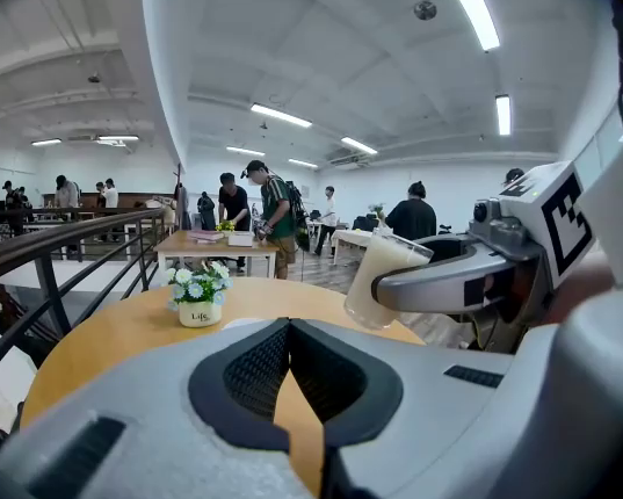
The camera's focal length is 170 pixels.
How far apart are the point at (317, 125) and the point at (317, 116) in real space, point to point in feet? -> ~1.3 ft
Tell me the distance between the camera and the point at (414, 93). (Unit: feet) -> It's about 8.2 ft away.
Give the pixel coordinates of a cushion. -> I'd need a view that shows the cushion, and this one doesn't.
I'd like to know how much farther the point at (304, 154) is than the cup near (364, 287) from where the camera is. (Unit: feet) -> The point at (304, 154) sits 19.1 ft further back.
